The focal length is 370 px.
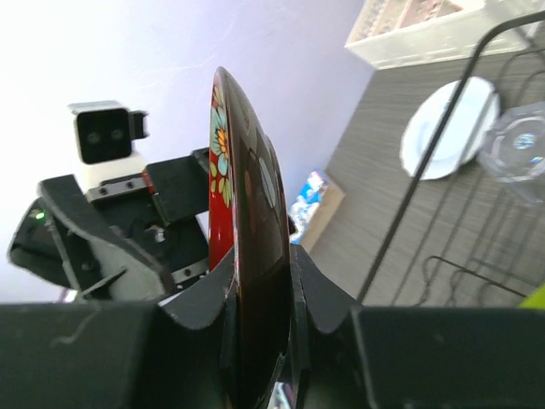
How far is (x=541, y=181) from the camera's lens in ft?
0.872

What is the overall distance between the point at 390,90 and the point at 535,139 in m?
0.430

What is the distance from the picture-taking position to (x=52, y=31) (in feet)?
2.000

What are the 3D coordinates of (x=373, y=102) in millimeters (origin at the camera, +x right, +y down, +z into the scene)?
(194, -197, 700)

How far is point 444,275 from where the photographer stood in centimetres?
42.1

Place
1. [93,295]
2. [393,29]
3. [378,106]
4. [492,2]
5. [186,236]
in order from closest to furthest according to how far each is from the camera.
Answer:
[93,295]
[186,236]
[492,2]
[393,29]
[378,106]

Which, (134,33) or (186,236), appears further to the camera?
(134,33)

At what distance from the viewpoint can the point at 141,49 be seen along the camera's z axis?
2.128 ft

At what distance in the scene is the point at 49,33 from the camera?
609mm

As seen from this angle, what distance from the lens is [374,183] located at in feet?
1.985

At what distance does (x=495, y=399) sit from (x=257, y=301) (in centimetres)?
7.5

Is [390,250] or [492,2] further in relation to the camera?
[390,250]

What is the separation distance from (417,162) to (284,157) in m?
0.316

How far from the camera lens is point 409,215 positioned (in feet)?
1.663

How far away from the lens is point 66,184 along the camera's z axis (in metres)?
0.239

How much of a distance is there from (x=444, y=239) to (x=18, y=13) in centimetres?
72.8

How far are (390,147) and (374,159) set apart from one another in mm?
38

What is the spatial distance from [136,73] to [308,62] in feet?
1.072

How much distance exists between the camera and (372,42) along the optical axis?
0.627 meters

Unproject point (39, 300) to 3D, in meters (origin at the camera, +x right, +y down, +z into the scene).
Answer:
(-0.471, 0.194, 0.739)

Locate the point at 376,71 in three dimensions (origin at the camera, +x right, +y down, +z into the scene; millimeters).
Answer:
(210, -269, 735)

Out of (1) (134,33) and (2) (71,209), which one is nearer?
(2) (71,209)

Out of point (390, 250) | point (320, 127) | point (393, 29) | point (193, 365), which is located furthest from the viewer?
point (320, 127)
